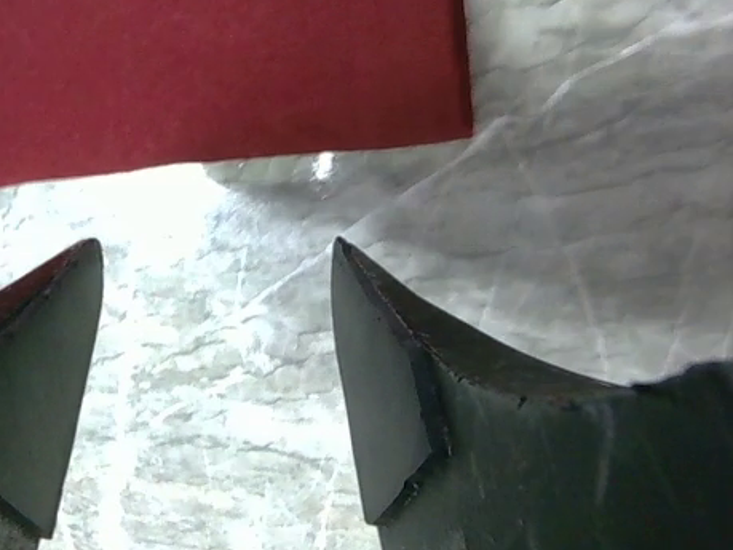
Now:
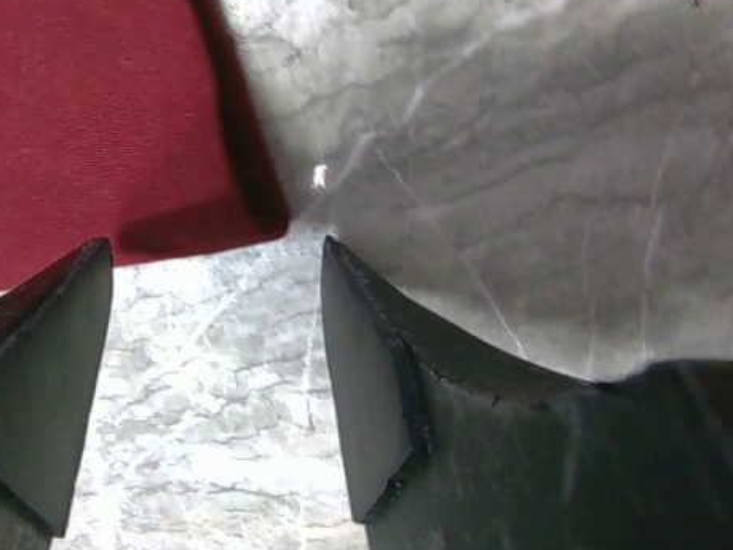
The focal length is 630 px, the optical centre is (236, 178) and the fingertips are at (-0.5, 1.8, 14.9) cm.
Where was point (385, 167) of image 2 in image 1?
[510, 153]
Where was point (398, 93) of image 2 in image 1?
[544, 82]
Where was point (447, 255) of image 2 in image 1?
[552, 246]
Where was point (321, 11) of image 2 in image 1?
out of view
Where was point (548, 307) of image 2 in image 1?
[640, 308]
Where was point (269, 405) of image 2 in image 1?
[326, 370]
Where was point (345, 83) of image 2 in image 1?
[492, 65]
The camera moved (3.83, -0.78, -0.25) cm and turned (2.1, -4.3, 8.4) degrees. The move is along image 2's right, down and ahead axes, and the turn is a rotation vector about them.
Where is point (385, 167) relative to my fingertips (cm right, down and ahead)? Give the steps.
Match in image 1: (510, 153)
Lens distortion: small
With the camera's turn undone = (510, 153) rotated by (-2.1, 4.3, -8.4) degrees = (562, 131)
Disparity in x = 562 - 385 = 177 px
Pixels from centre = 562 - 236 = 326 px
Depth = (focal length * move right - pixels from centre * move ahead) / disparity = (630 * 3.83 - 326 * (-0.25)) / 177 = (2412.9 - (-81.5)) / 177 = 2494.4 / 177 = 14.1 cm
Right of the camera = (x - centre x) * depth / focal length = (385 - 236) * 14.1 / 630 = 3.3 cm
Down from the camera = (y - centre y) * depth / focal length = (167 - 178) * 14.1 / 630 = -0.2 cm
From the fingertips = (right, down, depth) - fingertips = (3.3, -0.2, 14.1) - (-0.5, 1.8, 14.9) = (3.8, -2.0, -0.8) cm
Would the fingertips close on that exact spot? no
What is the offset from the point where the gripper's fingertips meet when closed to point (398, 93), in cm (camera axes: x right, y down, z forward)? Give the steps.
Match in image 1: (544, 82)
Lens distortion: small
With the camera's turn undone = (544, 82) rotated by (-2.1, 4.3, -8.4) degrees = (586, 53)
Disparity in x = 586 - 398 = 188 px
Pixels from centre = 586 - 236 = 350 px
Depth = (focal length * move right - pixels from centre * move ahead) / disparity = (630 * 3.83 - 350 * (-0.25)) / 188 = (2412.9 - (-87.5)) / 188 = 2500.4 / 188 = 13.3 cm
Right of the camera = (x - centre x) * depth / focal length = (398 - 236) * 13.3 / 630 = 3.4 cm
Down from the camera = (y - centre y) * depth / focal length = (93 - 178) * 13.3 / 630 = -1.8 cm
From the fingertips = (right, down, depth) - fingertips = (3.4, -1.8, 13.3) - (-0.5, 1.8, 14.9) = (3.9, -3.6, -1.6) cm
Would the fingertips close on that exact spot? no
